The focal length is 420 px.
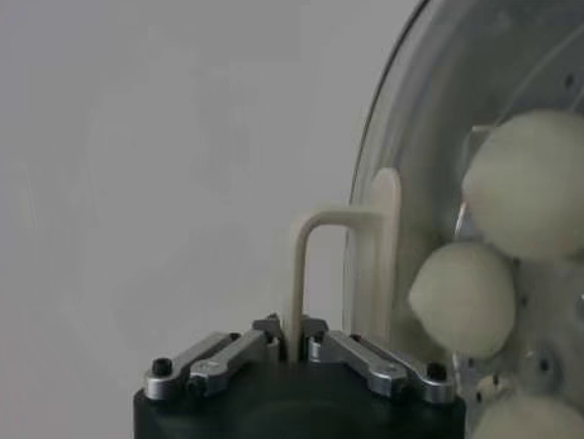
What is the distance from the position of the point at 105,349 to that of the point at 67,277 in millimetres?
93

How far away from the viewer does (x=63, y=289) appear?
456 millimetres

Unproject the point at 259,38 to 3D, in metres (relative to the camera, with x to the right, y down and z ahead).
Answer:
(-0.038, -0.203, 0.466)

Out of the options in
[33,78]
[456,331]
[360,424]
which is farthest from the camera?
[33,78]

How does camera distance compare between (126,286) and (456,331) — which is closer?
(456,331)

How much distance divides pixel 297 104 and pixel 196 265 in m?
0.215

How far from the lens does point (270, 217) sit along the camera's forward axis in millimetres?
478

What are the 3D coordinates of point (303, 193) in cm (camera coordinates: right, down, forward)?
(1.2, -3.0, 48.1)

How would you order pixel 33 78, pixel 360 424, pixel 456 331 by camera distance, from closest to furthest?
pixel 360 424
pixel 456 331
pixel 33 78

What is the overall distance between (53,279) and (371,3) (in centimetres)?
47.8

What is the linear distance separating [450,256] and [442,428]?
0.164 metres

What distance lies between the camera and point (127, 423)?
1.548ft

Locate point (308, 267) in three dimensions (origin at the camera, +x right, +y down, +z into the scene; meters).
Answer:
(0.019, 0.056, 0.491)

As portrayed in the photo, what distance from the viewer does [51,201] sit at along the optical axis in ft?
1.477

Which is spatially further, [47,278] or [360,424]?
[47,278]

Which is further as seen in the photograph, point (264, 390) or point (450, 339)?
point (450, 339)

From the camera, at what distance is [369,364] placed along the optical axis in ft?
0.537

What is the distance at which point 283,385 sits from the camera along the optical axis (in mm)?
159

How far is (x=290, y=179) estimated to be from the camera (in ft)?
1.570

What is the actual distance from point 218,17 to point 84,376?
43.3cm

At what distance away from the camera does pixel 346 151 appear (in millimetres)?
484

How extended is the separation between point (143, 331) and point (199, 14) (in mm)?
362

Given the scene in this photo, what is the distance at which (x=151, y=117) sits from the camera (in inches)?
18.00
